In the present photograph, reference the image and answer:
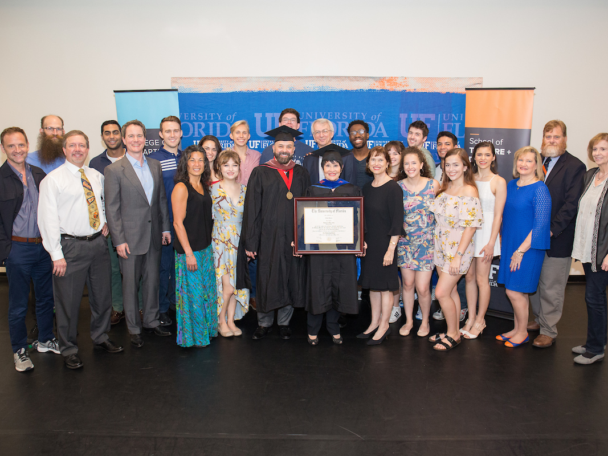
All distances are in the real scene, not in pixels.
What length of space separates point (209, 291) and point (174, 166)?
149cm

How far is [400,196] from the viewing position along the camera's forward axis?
348 cm

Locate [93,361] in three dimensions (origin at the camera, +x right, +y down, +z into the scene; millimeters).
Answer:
(-1860, 1183, 3493)

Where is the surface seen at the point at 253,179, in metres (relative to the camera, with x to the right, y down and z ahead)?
(-0.47, -0.46, 3.70)

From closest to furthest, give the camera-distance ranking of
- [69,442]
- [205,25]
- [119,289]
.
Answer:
[69,442] < [119,289] < [205,25]

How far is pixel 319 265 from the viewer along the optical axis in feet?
11.8

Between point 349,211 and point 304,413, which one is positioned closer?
point 304,413

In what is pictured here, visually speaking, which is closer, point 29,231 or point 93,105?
point 29,231

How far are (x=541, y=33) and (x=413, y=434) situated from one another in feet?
19.2

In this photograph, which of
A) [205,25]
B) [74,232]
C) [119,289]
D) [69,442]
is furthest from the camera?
[205,25]

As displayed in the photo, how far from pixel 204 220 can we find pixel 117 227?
78 cm

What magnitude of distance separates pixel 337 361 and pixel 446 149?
102 inches

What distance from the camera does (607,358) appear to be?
11.6ft

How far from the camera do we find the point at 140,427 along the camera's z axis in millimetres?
2603

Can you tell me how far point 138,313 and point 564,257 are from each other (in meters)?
4.13

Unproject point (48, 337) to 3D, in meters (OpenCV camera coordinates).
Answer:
(-2.40, 1.02, 3.71)

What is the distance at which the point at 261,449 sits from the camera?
7.82 ft

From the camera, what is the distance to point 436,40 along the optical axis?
5.69m

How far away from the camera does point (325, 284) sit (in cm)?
360

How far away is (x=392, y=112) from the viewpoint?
18.1 ft

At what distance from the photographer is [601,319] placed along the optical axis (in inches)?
131

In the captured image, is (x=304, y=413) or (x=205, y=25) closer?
(x=304, y=413)

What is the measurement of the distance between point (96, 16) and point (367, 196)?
504cm
